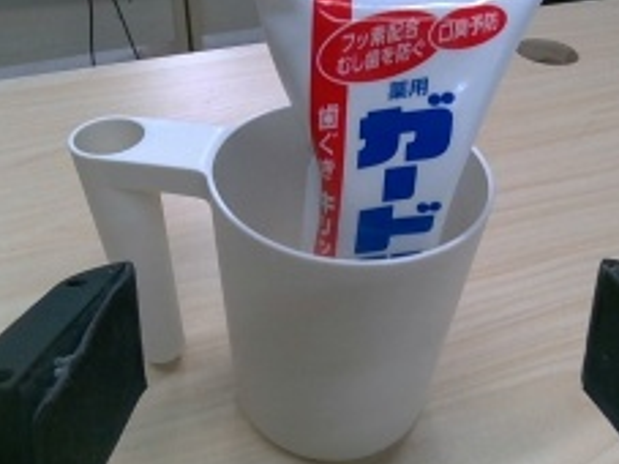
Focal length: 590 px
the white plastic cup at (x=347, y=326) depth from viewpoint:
15 centimetres
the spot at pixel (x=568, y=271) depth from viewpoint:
27 centimetres
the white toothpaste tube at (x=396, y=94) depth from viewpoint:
12 centimetres
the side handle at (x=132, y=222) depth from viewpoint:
18 centimetres
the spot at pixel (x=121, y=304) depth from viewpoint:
9 centimetres
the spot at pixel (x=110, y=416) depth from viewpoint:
8 centimetres
